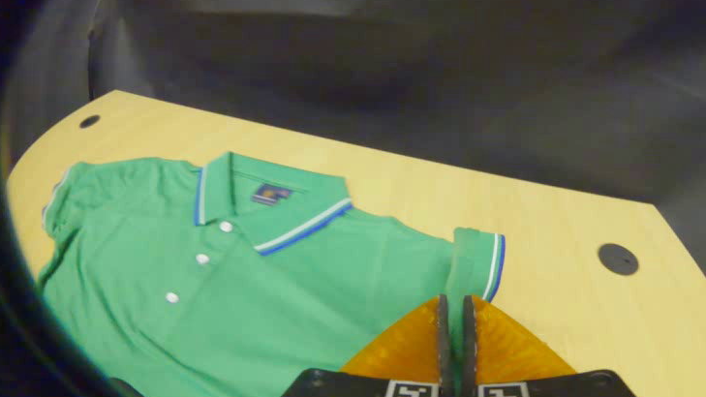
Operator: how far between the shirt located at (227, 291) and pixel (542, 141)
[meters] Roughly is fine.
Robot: 0.40 m
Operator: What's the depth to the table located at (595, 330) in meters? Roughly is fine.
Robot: 0.17 m
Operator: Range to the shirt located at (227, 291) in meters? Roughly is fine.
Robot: 0.21 m
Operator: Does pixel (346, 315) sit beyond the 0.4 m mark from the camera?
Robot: No
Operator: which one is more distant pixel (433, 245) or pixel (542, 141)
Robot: Pixel (542, 141)
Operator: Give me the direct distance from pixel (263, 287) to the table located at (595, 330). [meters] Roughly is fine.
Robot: 0.26 m
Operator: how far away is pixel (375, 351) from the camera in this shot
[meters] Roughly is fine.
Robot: 0.10 m
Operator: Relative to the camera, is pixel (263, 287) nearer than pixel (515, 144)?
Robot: Yes
